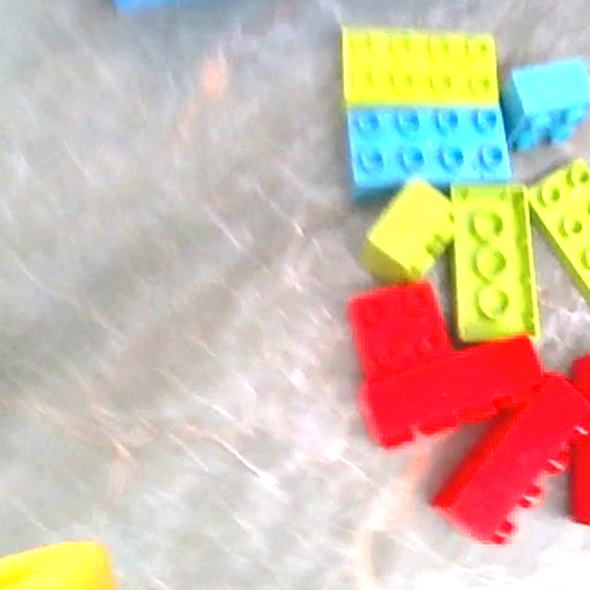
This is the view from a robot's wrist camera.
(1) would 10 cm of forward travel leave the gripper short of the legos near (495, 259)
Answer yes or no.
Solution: yes
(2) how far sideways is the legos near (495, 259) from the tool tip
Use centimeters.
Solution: 3.3 to the right
